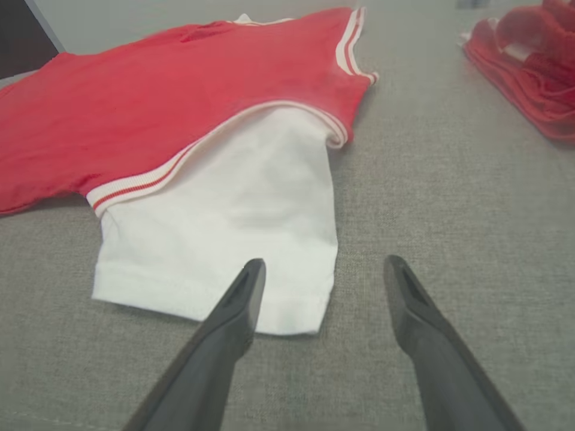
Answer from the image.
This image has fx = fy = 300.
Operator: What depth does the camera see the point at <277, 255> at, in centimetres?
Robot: about 13.5 cm
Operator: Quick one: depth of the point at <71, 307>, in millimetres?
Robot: about 158 mm
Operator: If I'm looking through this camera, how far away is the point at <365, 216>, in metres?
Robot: about 0.139 m
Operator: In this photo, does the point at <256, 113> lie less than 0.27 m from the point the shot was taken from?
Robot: yes
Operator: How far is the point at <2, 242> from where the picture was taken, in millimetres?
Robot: about 200 mm
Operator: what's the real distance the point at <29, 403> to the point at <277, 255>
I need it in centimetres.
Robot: about 13.1 cm
